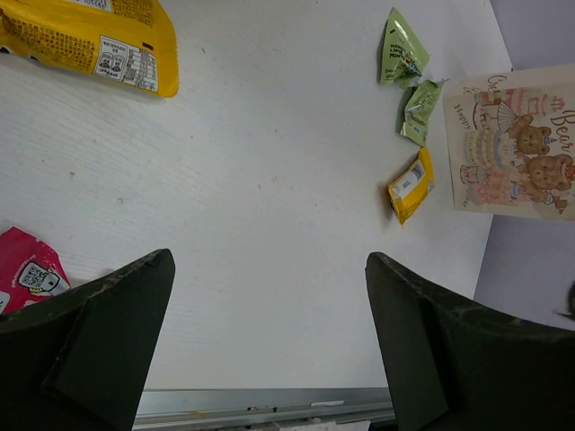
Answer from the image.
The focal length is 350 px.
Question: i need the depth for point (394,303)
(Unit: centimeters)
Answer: It's 11.1 cm away.

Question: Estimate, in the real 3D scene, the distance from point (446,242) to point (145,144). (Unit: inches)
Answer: 22.0 in or so.

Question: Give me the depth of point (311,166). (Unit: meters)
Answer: It's about 0.370 m away.

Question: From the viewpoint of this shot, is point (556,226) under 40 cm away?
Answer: No

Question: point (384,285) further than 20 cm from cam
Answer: No

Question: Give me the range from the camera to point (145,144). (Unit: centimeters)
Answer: It's roughly 25.2 cm from the lens.

